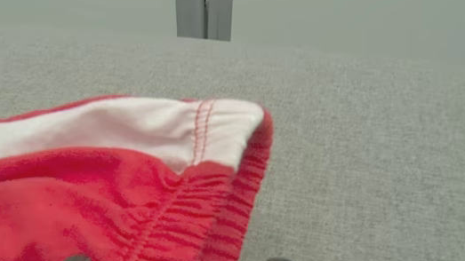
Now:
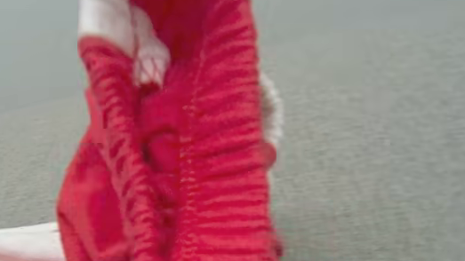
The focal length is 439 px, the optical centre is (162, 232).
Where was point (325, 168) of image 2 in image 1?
[435, 204]
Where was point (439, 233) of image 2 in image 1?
out of view
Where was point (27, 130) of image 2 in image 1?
[97, 54]
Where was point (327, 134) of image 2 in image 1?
[439, 169]
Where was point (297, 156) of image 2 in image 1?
[405, 182]
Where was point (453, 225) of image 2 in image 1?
out of view
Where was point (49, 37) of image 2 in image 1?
out of view
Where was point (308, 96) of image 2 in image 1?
[421, 121]
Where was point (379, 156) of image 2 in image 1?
out of view
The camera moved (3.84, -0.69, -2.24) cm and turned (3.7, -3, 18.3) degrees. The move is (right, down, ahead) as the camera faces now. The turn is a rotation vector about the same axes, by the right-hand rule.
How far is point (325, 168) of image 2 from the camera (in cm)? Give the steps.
Same point in image 1: (435, 204)
Lens distortion: small
Without the rotation = (435, 204) rotated by (-3.7, 3, -18.3) degrees = (446, 141)
Shift in x = 446 - 325 = 121 px
Pixels from centre = 446 - 162 = 284 px
Depth = (focal length * move right - pixels from centre * move ahead) / shift = (439 * 3.84 - 284 * (-2.24)) / 121 = (1685.76 - (-636.16)) / 121 = 2321.92 / 121 = 19.2 cm
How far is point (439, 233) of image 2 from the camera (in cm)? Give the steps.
Same point in image 1: out of view, so can't triangulate
Depth by eye ≈ 15.1 cm
